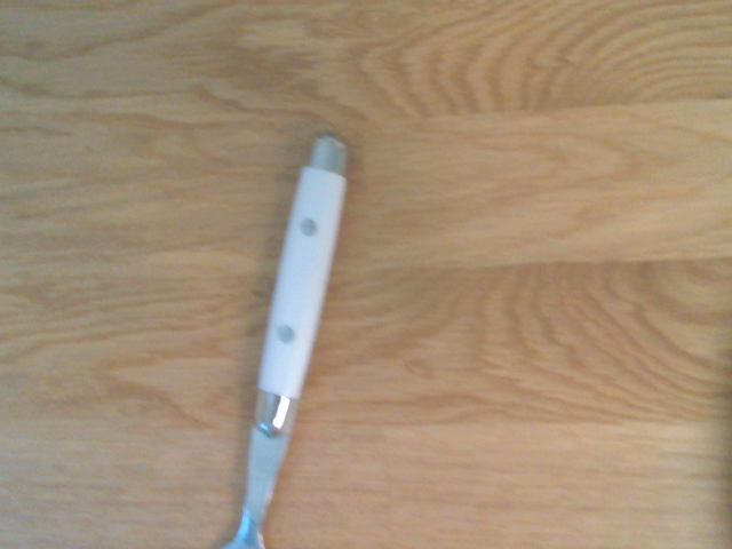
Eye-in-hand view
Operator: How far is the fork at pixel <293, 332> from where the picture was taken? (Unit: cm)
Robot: 22.1 centimeters
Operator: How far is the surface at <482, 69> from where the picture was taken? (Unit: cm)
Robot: 23.5 centimeters
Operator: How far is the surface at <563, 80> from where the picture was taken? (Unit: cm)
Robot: 23.2 centimeters
